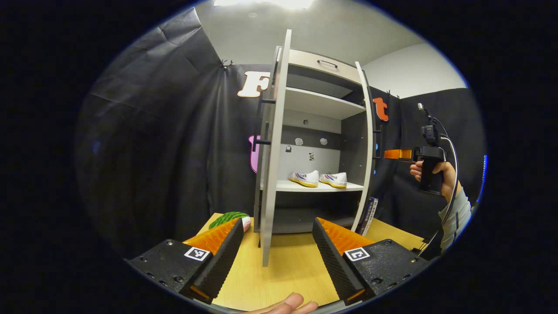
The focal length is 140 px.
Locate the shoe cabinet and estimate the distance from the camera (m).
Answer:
(320, 144), 0.785 m

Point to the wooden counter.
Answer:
(287,270)

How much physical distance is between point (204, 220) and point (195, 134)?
674mm

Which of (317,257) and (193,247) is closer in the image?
(193,247)

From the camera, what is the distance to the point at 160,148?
1.472 feet

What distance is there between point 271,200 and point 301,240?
47.8 cm

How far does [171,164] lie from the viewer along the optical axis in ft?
1.763

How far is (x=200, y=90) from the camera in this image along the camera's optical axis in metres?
0.686

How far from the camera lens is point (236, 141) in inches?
36.57

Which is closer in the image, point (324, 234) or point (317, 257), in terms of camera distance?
point (324, 234)

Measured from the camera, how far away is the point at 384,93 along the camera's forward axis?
0.909 meters

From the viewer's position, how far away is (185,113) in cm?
59.6

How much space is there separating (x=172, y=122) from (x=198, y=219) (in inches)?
27.35

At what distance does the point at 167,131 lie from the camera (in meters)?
0.476

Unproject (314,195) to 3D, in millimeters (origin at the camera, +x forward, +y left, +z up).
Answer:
(739, -203, -241)

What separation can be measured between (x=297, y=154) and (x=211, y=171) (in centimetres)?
61.1

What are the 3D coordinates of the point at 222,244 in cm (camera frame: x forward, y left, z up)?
(8.7, 4.6, -8.1)

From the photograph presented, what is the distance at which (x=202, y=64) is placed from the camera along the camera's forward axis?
1.897 ft

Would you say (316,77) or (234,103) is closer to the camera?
(316,77)
